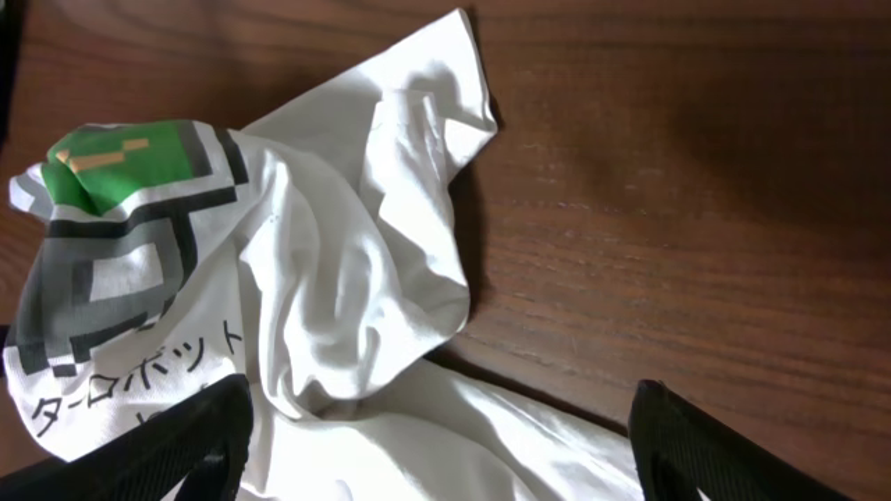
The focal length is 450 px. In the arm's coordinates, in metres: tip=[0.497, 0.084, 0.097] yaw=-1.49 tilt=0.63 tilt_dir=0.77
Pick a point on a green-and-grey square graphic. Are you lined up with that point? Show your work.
Green-and-grey square graphic: pixel (120, 209)
Spot straight below the gripper: (547, 343)
Error right in the image ~ -0.142 m
Error up in the image ~ 0.053 m
Image right, in the arm's axes = (cos(yaw), sin(yaw)) = (cos(-1.49), sin(-1.49)) = (0.081, -0.997)
Image up, in the arm's axes = (-sin(yaw), cos(yaw)) = (0.997, 0.081)
Move = error right * image right + error up * image up = -0.142 * (0.081, -0.997) + 0.053 * (0.997, 0.081) = (0.041, 0.146) m
New position = tip + move = (0.497, 0.084) + (0.041, 0.146) = (0.538, 0.230) m
Length of the move = sqrt(0.041**2 + 0.146**2) = 0.152 m
Lined up (within 0.02 m)? 0.152 >= 0.02, so no
